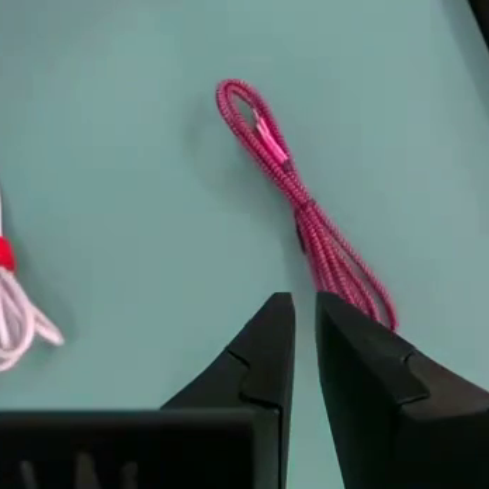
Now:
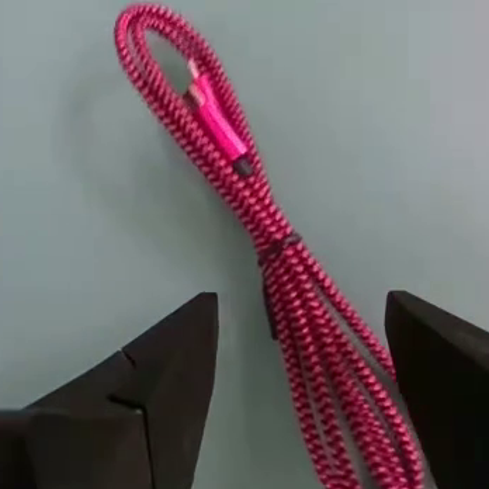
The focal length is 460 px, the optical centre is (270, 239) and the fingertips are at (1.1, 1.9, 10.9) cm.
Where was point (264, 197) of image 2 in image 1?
[297, 182]
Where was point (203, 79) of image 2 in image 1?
[261, 119]
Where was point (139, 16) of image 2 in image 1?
[232, 85]
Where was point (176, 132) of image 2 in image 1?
[250, 149]
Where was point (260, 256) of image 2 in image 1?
[295, 211]
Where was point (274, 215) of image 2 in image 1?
[302, 190]
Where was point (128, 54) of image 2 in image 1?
[224, 108]
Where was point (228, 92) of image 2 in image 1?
[274, 124]
